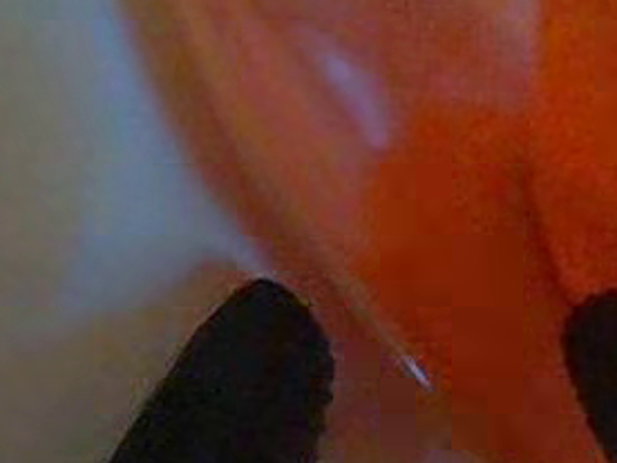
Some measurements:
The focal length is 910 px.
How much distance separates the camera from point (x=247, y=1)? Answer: 5.4 inches.
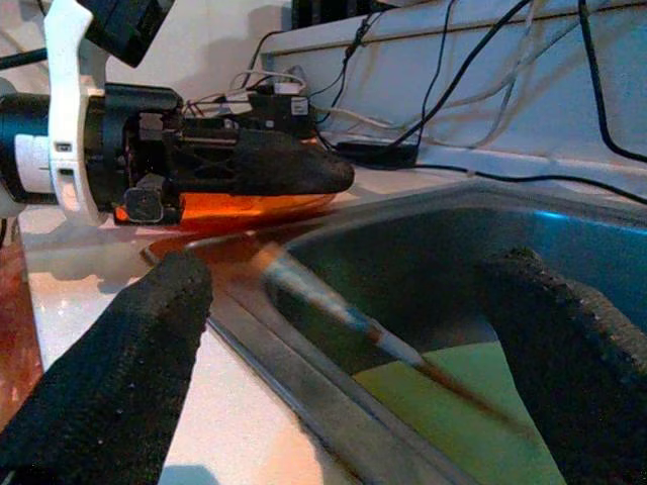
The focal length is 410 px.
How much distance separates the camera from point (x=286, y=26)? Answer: 39.2 inches.
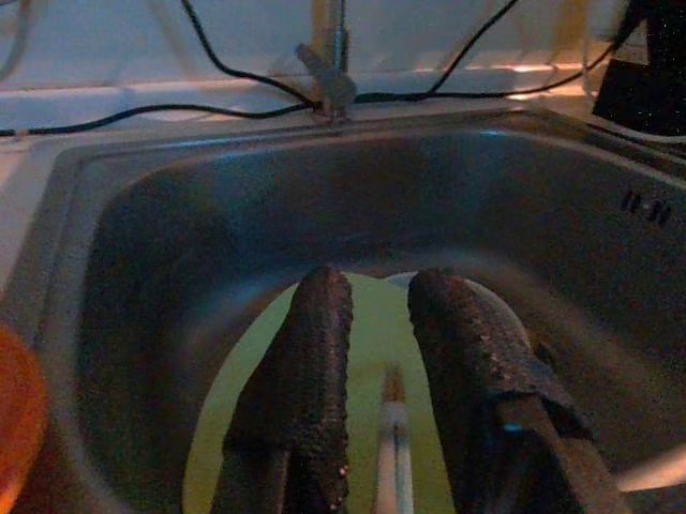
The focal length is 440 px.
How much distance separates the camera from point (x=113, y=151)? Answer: 14.9 inches.
